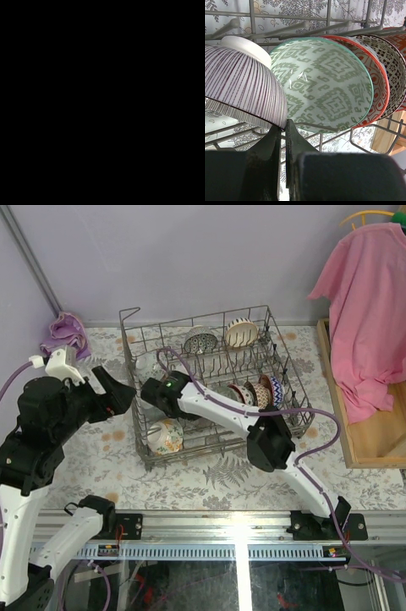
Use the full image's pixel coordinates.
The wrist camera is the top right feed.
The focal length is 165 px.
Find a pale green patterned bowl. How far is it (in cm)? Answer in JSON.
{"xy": [325, 83], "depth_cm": 20.8}
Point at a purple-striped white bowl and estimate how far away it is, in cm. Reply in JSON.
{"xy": [220, 79], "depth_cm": 9.4}
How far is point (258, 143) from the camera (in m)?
0.091
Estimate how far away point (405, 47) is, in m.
0.236
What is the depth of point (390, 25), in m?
0.376
